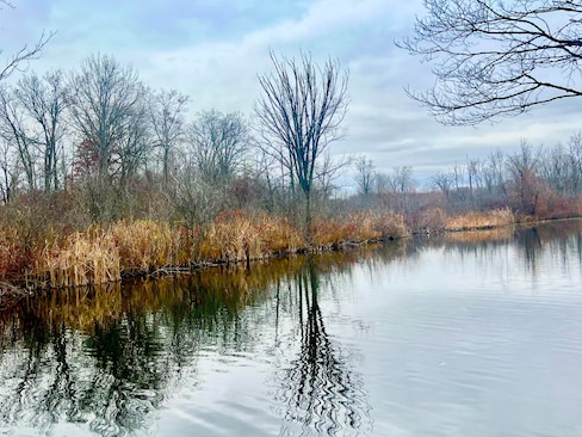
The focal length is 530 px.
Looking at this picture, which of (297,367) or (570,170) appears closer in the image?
(297,367)

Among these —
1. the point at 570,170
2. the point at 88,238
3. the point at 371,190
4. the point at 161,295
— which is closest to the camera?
the point at 161,295

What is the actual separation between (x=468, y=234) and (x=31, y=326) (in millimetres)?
26455

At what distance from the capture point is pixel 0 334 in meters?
7.88

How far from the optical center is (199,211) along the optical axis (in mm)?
17308

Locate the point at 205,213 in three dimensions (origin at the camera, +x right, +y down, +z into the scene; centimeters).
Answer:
(-281, -18, 1742)

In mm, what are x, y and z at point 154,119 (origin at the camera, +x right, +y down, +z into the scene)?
(-10188, -7344, 39113)

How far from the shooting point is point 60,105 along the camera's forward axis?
114 feet

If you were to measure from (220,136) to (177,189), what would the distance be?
25742 mm

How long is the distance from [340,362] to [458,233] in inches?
1131

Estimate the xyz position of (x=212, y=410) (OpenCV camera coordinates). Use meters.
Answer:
(-0.66, 1.61, 4.52)

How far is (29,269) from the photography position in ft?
41.3

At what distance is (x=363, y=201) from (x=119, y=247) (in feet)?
96.4

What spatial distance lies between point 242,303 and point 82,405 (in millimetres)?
5275

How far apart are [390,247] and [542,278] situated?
12.0 metres

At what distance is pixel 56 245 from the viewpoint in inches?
514

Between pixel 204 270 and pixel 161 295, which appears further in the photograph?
pixel 204 270

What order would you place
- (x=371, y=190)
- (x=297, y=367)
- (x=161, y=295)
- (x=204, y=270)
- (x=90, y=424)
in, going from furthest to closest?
1. (x=371, y=190)
2. (x=204, y=270)
3. (x=161, y=295)
4. (x=297, y=367)
5. (x=90, y=424)

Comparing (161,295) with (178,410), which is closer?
(178,410)

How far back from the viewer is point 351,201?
38.0 m

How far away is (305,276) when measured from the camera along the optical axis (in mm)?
14052

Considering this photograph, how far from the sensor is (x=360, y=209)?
98.7ft

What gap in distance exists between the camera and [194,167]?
60.2ft
